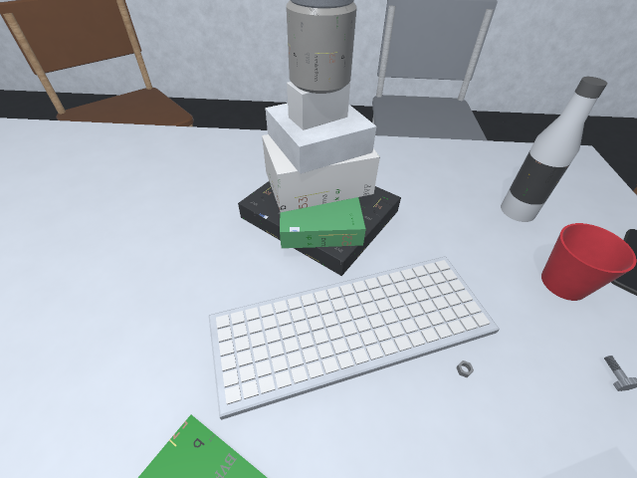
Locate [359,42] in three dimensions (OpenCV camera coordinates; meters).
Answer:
(0.270, -1.284, 2.239)

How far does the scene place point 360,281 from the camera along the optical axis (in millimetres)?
488

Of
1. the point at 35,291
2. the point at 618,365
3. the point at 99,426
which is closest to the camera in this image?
the point at 99,426

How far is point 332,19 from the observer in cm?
35.5

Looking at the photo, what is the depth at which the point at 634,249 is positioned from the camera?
55.1 centimetres

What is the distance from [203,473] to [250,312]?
178 millimetres

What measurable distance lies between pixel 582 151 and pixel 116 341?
37.90 inches

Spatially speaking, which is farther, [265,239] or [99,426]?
[265,239]

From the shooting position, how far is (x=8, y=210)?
1.971 feet

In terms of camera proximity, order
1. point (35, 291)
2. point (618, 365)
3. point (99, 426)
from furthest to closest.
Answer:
1. point (35, 291)
2. point (618, 365)
3. point (99, 426)

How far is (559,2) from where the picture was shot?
2.02m

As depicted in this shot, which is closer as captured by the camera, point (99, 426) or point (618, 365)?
point (99, 426)

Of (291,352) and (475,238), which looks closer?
(291,352)

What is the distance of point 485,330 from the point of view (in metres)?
0.44

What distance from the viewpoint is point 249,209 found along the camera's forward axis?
1.846 ft

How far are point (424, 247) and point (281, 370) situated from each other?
302 millimetres

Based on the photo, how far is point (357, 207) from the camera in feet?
1.69

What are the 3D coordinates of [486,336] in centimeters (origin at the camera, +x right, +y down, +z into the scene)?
(21.9, 12.7, 44.8)

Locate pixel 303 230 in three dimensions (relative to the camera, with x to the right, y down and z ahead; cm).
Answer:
(-2.2, -1.2, 48.0)

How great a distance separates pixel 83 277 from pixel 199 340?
0.22m

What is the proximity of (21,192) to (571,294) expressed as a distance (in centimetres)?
93.2

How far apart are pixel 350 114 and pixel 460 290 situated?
292 mm

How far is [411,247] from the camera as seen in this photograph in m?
0.56
